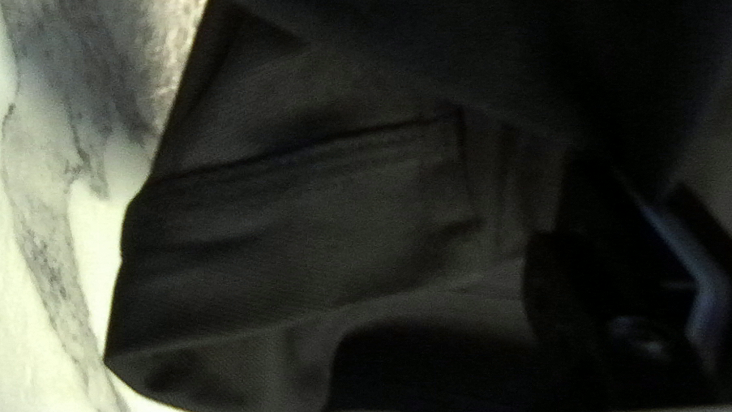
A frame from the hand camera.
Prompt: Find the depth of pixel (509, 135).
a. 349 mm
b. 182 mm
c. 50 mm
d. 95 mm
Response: b

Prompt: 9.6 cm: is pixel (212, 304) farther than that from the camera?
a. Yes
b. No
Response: a

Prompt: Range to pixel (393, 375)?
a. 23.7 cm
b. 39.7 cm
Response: a

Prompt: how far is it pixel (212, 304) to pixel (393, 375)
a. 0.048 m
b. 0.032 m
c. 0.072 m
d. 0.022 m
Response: c

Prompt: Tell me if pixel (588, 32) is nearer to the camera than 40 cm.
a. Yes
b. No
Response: a

